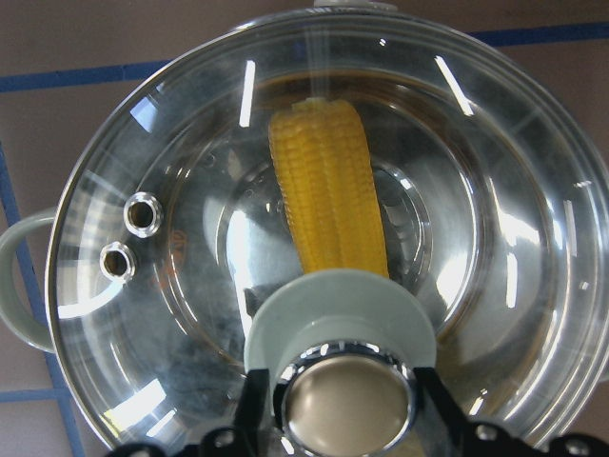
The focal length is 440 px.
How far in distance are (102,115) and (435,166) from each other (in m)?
0.22

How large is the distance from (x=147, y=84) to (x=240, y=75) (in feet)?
0.12

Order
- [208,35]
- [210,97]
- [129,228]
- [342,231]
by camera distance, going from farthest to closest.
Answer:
[208,35]
[342,231]
[129,228]
[210,97]

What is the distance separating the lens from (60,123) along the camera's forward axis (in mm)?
295

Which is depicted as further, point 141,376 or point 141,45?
point 141,45

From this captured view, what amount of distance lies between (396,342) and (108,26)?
0.26 metres

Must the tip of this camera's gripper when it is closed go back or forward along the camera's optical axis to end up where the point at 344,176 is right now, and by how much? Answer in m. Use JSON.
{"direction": "forward", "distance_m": 0.053}

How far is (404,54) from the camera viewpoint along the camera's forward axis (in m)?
0.18

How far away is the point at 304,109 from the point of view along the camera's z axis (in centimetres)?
20.7

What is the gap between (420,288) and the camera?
0.28 meters

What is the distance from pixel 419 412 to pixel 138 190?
0.14 metres

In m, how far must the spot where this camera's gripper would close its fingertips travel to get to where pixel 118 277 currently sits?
0.12

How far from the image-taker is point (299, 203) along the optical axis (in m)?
0.22

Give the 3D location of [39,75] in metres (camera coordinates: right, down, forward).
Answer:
(-0.177, -0.098, 0.286)

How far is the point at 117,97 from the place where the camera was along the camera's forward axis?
291 mm

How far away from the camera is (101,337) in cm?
20.6

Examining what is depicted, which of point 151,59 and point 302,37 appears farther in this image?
point 151,59

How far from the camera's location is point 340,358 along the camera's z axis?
13.4cm

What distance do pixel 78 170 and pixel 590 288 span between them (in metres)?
0.22

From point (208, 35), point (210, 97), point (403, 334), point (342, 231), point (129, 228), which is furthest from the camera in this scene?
point (208, 35)

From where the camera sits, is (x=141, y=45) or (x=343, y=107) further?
(x=141, y=45)

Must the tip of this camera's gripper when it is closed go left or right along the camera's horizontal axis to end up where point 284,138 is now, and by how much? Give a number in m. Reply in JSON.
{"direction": "left", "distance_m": 0.023}

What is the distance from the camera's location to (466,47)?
0.17 meters

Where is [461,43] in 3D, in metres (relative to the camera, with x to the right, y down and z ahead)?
(0.059, -0.071, 0.170)

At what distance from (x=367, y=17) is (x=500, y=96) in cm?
6.4

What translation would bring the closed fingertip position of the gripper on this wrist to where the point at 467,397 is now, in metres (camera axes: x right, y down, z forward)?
(0.074, 0.033, 0.078)

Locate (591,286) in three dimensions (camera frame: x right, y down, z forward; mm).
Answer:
(126, 27, 197)
